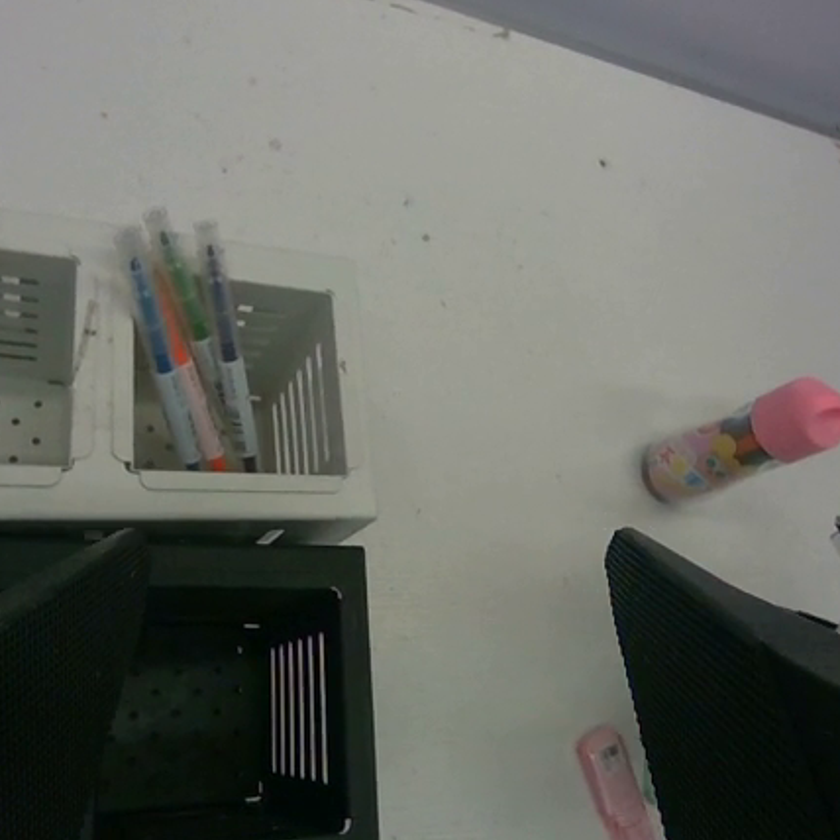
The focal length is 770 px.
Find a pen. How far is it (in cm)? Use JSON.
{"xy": [234, 377], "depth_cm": 29.4}
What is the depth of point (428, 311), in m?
0.477
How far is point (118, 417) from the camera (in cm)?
24.5
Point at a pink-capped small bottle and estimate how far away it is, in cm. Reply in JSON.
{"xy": [801, 417], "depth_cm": 40.2}
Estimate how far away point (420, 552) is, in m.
0.424
